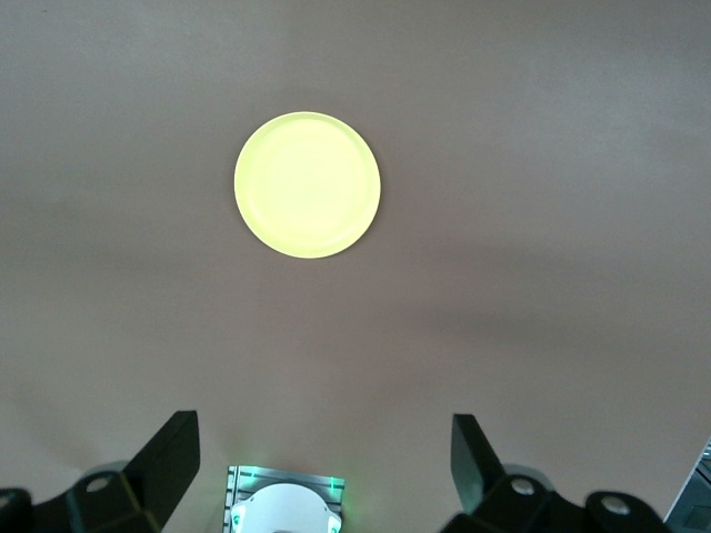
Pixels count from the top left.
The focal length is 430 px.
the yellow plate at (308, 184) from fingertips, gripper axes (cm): 5 to the left / 12 up / 41 forward
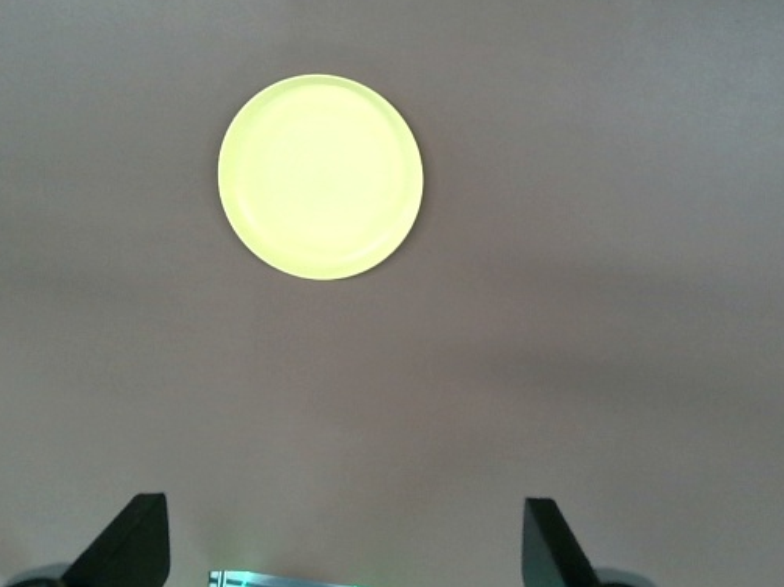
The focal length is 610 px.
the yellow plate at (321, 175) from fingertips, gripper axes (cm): 5 to the left / 12 up / 41 forward
